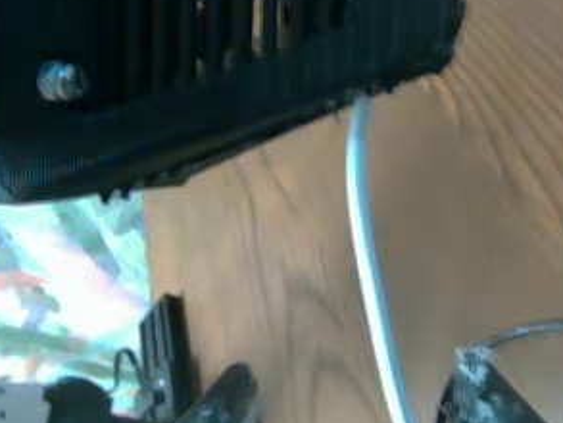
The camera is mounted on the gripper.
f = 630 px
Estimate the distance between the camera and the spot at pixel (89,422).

It's roughly 0.575 m from the lens.

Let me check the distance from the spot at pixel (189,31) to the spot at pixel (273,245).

roughly 0.554 m

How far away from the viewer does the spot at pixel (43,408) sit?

Close to 0.547 m.

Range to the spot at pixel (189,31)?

I'd say 0.105 m.

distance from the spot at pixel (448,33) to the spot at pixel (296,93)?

0.026 m

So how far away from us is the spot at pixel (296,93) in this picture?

0.099 m.

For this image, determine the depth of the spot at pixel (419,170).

Around 0.521 m.

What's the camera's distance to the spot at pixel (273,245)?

Estimated at 0.655 m.

